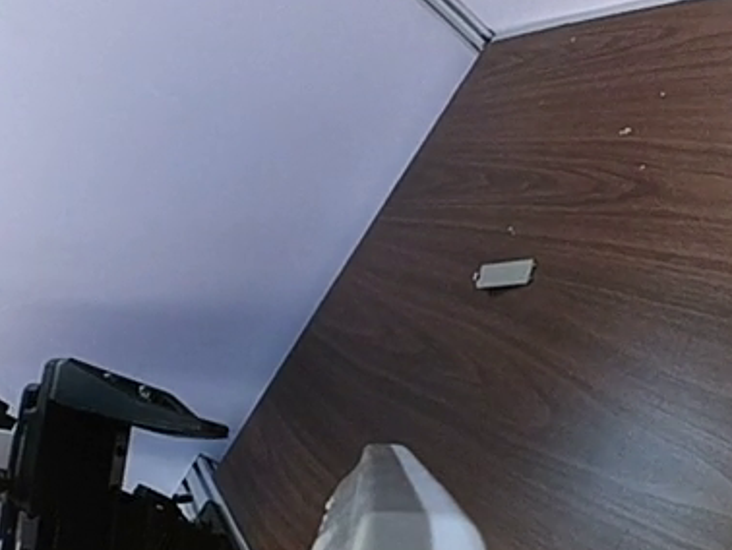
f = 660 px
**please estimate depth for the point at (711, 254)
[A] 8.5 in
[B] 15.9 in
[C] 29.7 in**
B

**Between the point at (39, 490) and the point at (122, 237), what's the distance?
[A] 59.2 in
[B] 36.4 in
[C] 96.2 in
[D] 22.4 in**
D

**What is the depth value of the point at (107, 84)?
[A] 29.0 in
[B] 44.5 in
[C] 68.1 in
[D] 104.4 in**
A

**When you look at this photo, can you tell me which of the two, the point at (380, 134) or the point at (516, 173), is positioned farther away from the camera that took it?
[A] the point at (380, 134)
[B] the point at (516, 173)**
A

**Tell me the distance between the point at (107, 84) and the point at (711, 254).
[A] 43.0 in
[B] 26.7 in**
B

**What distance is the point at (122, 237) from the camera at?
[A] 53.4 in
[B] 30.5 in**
B

